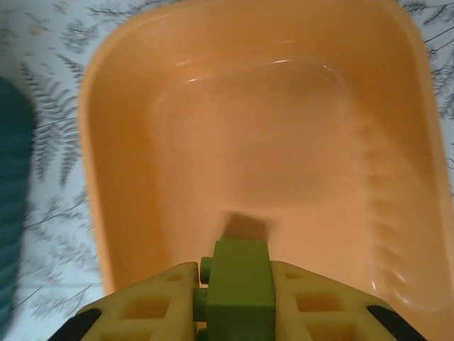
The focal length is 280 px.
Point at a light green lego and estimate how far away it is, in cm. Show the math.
Pixel: (240, 280)
Edges: (195, 289), (274, 289)
Size in pixels = 274 - 195 = 79 px
Actual size ≈ 2.1 cm
Depth = focal length × actual size / size in pixels = 280 × 2.1 / 79 = 7.4 cm
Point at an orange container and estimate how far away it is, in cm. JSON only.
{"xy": [284, 142], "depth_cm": 18.7}
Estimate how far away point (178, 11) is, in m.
0.135
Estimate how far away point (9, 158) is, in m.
0.183
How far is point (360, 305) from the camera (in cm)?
6.3
